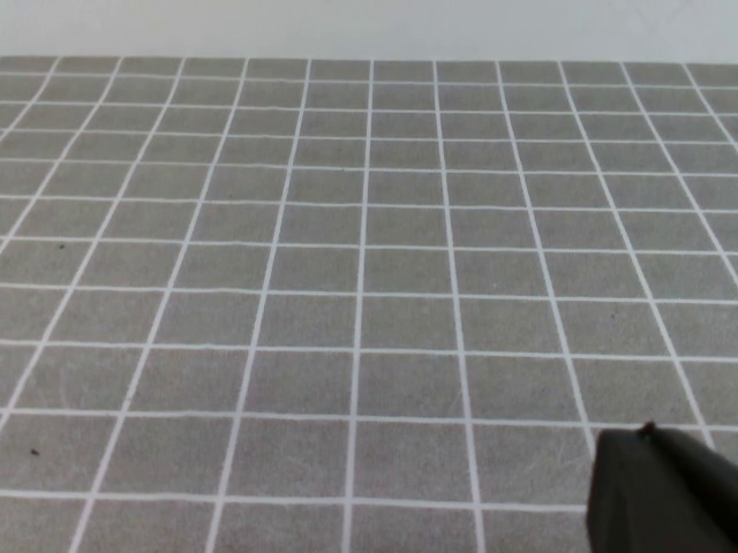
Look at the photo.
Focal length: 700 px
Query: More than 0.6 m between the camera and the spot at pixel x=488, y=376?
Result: no
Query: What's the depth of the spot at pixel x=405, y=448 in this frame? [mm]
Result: Roughly 260 mm.
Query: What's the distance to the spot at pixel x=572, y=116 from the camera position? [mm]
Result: 470 mm.
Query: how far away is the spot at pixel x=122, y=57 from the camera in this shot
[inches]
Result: Close to 20.2 in.
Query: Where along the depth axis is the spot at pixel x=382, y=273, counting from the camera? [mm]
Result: Approximately 340 mm.
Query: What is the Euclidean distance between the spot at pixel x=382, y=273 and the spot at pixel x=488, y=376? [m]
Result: Close to 0.078 m.
